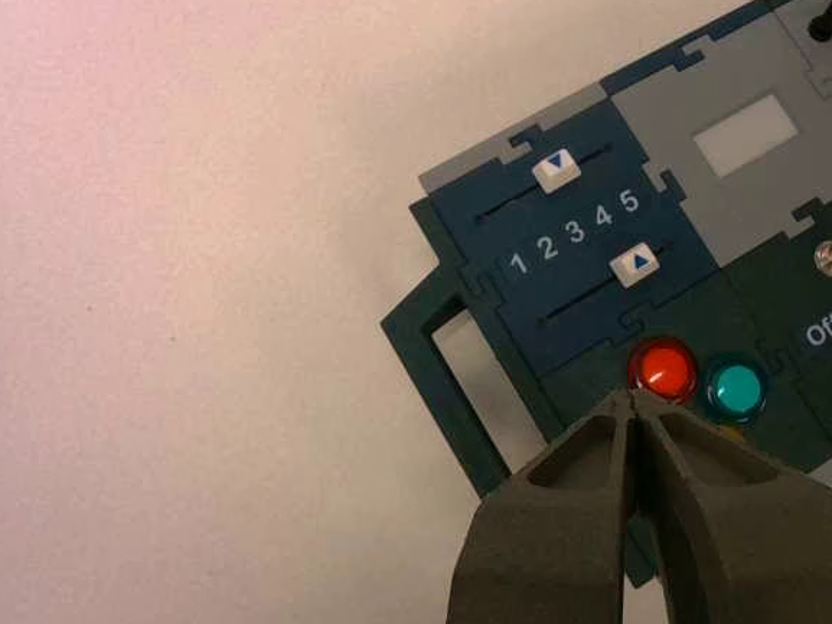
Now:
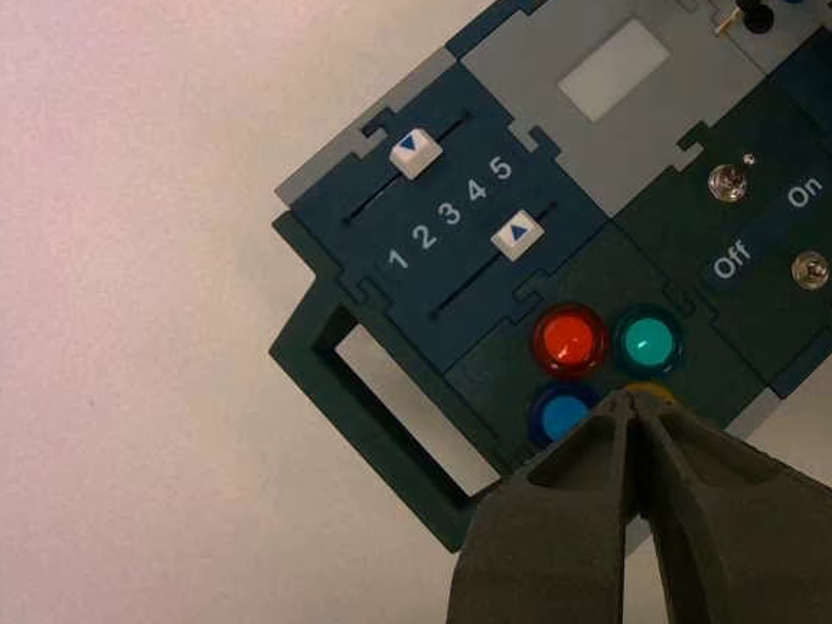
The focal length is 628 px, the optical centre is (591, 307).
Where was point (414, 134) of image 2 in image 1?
[562, 153]
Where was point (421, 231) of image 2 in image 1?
[546, 242]
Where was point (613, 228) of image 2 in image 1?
[721, 277]
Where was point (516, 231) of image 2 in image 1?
[638, 260]
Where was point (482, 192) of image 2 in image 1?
[608, 219]
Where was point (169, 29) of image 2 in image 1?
[328, 14]
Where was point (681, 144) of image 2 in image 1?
[795, 214]
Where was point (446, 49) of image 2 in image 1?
[599, 85]
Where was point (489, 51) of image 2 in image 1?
[638, 94]
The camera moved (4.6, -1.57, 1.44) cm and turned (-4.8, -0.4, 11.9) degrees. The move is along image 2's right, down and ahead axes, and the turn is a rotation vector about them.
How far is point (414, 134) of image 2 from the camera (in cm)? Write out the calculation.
Same point in image 1: (562, 153)
Lens distortion: small
Corrected for the turn = (562, 153) rotated by (4.8, 0.4, -11.9) degrees = (528, 106)
Disparity in x = 528 − 414 = 114 px
Pixels from centre = 528 − 591 = -63 px
Depth = (focal length × move right − pixels from centre × move ahead) / disparity = (628 × 4.6 − (-63) × 1.44) / 114 = (2888.8 − (-90.72)) / 114 = 2979.52 / 114 = 26.1 cm
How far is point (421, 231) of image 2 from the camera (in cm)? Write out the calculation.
Same point in image 1: (546, 242)
Lens distortion: small
Corrected for the turn = (546, 242) rotated by (4.8, 0.4, -11.9) degrees = (532, 199)
Disparity in x = 532 − 421 = 111 px
Pixels from centre = 532 − 591 = -59 px
Depth = (focal length × move right − pixels from centre × move ahead) / disparity = (628 × 4.6 − (-59) × 1.44) / 111 = (2888.8 − (-84.96)) / 111 = 2973.76 / 111 = 26.8 cm
